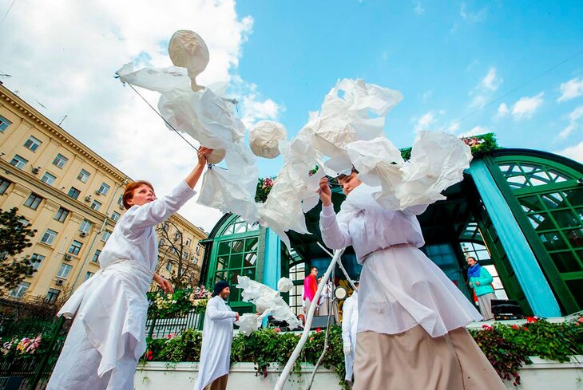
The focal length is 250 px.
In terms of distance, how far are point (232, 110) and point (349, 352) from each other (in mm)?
3312

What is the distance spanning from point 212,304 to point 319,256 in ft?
23.7

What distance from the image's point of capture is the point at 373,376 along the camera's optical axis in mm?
999

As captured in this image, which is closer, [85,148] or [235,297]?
[235,297]

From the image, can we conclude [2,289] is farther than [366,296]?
Yes

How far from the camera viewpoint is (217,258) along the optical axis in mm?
6969

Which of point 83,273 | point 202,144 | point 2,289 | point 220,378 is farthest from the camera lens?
point 83,273

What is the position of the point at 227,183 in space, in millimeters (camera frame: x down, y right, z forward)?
(-63, -336, 1319)

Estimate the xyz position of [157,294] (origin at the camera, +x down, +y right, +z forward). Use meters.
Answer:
(2.12, -2.85, 5.38)

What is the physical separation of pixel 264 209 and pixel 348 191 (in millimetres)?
581

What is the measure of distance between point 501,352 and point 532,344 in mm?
421

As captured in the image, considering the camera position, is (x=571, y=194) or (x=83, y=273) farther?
(x=83, y=273)

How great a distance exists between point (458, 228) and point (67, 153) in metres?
30.1

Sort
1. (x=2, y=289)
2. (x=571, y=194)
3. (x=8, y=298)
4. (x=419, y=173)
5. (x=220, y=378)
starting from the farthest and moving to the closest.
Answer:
(x=8, y=298) > (x=2, y=289) > (x=571, y=194) > (x=220, y=378) > (x=419, y=173)

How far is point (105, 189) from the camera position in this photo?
83.2 feet

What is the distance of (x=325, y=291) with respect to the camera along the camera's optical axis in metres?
5.12

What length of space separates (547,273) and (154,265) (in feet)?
20.3

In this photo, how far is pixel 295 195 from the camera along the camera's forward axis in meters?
1.28

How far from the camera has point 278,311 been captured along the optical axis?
3.75 metres

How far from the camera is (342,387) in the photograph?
135 inches

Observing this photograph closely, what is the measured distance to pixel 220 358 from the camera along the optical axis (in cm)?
332

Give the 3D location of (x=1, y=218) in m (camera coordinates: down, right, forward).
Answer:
(0.88, -10.62, 9.27)

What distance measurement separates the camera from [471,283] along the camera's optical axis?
5.84m
